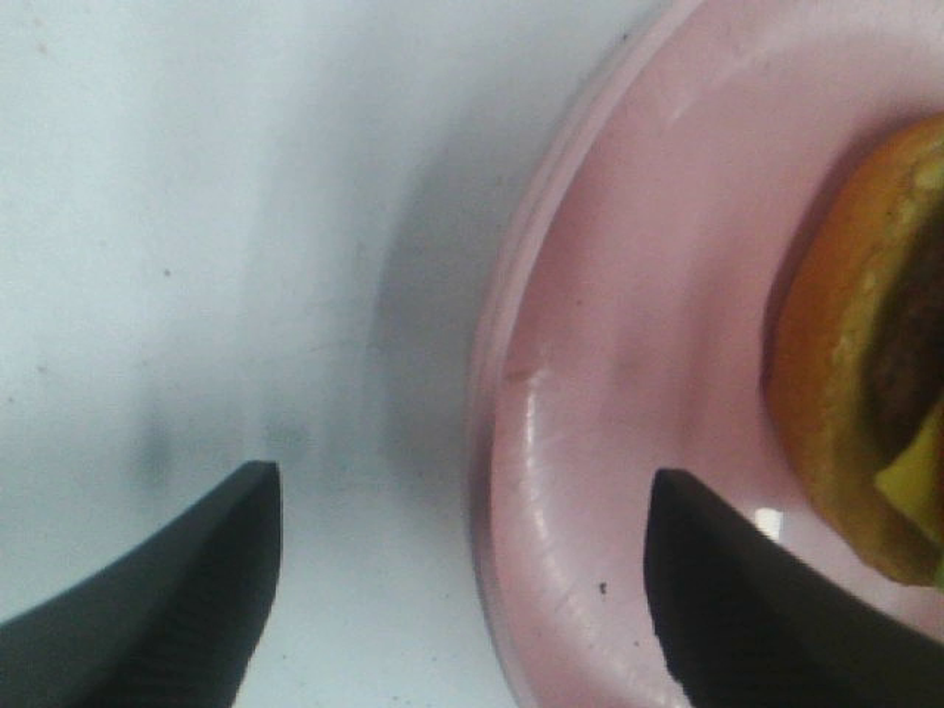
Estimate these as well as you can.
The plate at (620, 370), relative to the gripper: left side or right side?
I'm going with right.

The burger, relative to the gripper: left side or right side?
I'm going with right.

